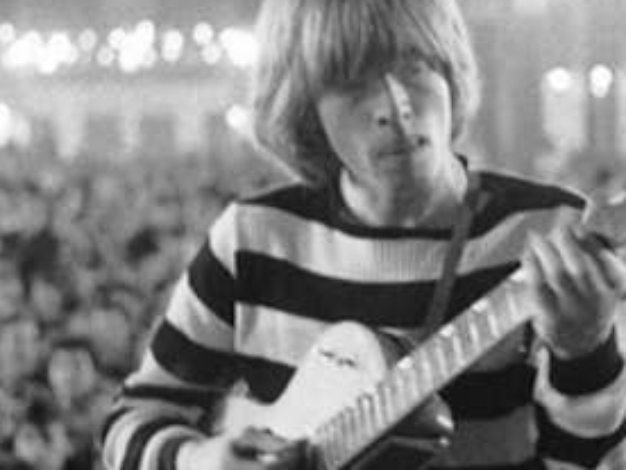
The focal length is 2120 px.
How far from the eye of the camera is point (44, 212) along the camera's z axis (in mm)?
24674

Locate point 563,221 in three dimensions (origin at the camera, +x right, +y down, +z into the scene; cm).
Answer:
(39, -2, 326)

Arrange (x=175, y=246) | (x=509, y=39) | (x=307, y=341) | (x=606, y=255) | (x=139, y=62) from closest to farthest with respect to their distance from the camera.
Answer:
(x=606, y=255)
(x=307, y=341)
(x=175, y=246)
(x=509, y=39)
(x=139, y=62)

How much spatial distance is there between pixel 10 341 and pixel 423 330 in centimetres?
1025

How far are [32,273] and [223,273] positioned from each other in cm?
1564

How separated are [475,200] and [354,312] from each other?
0.87 ft

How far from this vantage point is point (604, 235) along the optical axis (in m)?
2.99

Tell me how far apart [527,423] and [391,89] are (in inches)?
22.1

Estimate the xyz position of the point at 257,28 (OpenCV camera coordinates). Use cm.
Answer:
(-9, -35, 355)

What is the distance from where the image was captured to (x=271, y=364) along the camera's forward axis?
3.54m

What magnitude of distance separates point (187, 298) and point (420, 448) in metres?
0.56

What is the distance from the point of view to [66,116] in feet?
238

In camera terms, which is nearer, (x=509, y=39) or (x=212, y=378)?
(x=212, y=378)

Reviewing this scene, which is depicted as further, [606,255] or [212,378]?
[212,378]

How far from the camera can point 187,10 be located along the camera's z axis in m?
69.4

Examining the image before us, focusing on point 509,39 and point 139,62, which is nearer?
point 509,39

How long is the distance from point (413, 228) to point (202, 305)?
42 cm

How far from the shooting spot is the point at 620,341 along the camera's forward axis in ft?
10.3

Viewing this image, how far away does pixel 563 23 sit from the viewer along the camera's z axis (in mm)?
38821

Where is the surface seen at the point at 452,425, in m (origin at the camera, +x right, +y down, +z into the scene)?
(0.21, 0.29, 3.25)

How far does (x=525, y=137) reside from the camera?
4277cm

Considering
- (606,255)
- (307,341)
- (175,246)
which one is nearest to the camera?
(606,255)

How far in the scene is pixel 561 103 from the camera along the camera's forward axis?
43.6 meters
